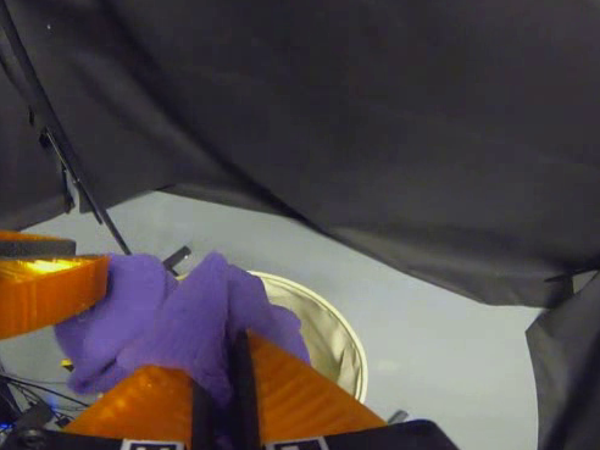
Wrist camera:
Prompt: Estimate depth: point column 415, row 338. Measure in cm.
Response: Point column 415, row 338 is at a depth of 77 centimeters.

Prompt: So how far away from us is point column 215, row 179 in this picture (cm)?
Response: Looking through the camera, point column 215, row 179 is about 88 centimeters away.

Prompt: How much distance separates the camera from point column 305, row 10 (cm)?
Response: From the lens, point column 305, row 10 is about 45 centimeters away.

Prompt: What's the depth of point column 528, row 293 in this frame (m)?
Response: The distance from the camera to point column 528, row 293 is 0.77 meters.

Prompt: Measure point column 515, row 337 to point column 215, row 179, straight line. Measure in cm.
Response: Straight-line distance, point column 515, row 337 to point column 215, row 179: 83 centimeters.

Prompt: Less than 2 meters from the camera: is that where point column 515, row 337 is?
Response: yes

